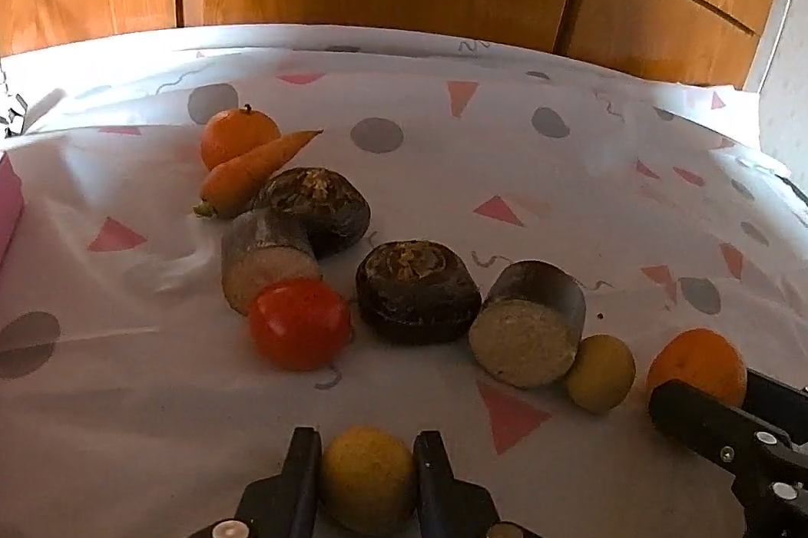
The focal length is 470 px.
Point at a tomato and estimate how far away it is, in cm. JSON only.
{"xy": [297, 319], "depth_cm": 13.4}
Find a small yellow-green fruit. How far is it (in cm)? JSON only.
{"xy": [365, 464], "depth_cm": 10.3}
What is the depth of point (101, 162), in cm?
20.4
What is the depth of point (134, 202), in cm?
19.1
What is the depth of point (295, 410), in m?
0.132
